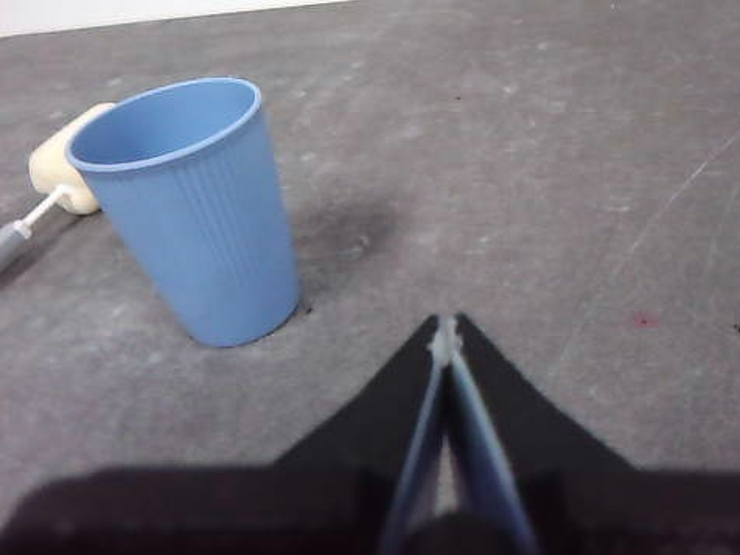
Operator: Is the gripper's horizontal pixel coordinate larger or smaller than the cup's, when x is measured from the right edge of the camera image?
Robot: Smaller
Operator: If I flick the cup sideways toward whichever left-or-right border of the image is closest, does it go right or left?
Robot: Left
